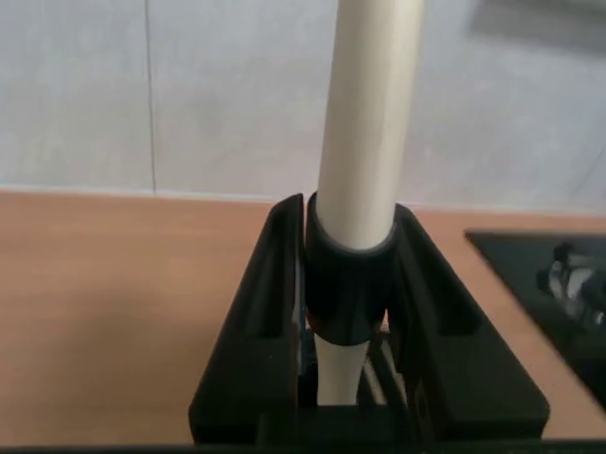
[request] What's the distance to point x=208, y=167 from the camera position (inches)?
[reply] The z-distance from the camera to point x=208, y=167 is 26.3 in.
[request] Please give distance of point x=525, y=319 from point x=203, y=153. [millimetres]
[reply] The distance from point x=525, y=319 to point x=203, y=153 is 545 mm.
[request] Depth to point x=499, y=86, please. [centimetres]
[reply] From the viewpoint of this photo, point x=499, y=86 is 65.6 cm away.
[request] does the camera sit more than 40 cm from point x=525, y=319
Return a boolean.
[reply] true
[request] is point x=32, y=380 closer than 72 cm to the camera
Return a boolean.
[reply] true
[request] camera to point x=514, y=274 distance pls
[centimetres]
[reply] In camera coordinates, point x=514, y=274 has a depth of 65.9 cm.
